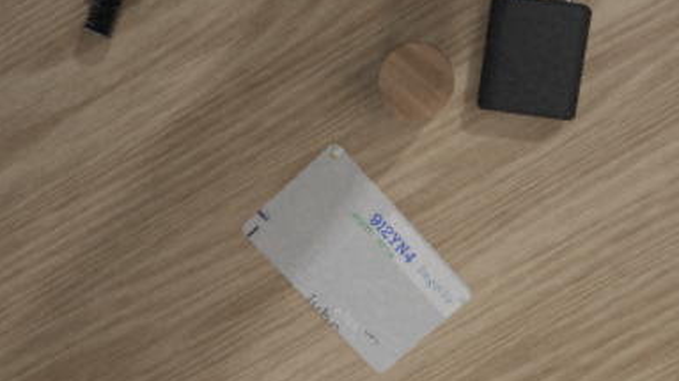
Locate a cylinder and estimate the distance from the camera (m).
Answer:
[415,80], 0.271 m

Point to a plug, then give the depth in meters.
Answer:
[534,50], 0.284 meters

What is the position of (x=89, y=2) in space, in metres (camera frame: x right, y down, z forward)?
(-0.097, -0.073, 0.314)

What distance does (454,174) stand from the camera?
30.6 centimetres

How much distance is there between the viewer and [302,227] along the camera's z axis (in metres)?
0.314

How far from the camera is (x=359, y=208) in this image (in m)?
0.310

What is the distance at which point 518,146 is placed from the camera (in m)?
0.302

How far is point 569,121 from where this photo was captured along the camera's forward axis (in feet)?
0.979

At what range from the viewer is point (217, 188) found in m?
0.316

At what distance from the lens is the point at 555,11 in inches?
11.07

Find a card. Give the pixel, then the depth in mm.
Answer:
(357, 259), 313 mm

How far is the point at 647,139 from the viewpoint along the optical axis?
296 millimetres

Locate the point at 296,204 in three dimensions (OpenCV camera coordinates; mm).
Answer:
(-17, 6, 313)
